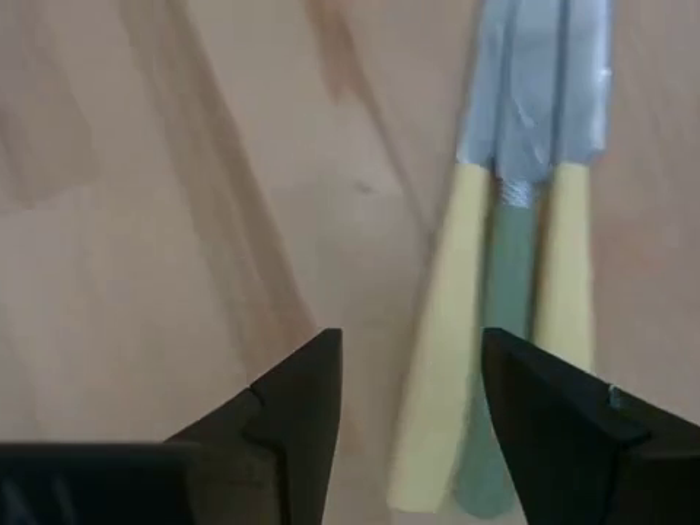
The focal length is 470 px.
Q: If you measured straight from the spot at (299, 162) to the spot at (534, 336) with a ruler, what would you get? Tell me briefly.
A: The distance of the spot at (299, 162) from the spot at (534, 336) is about 3.9in.
Q: Please report the distance between the lens and the spot at (301, 43). Tell me briefly.
A: The estimated depth of the spot at (301, 43) from the camera is 6.4in.
Q: How far into the scene is the spot at (534, 336), counting from the camera? Tell me briefly.
A: Relative to the camera, the spot at (534, 336) sits at a depth of 6.2in.
Q: i need the depth for the spot at (430, 105)
Tell me briefly.
A: The z-distance from the camera to the spot at (430, 105) is 6.3in.
Q: What's the range from the camera to the spot at (378, 280)? Tell me briefly.
A: Looking through the camera, the spot at (378, 280) is about 6.3in away.
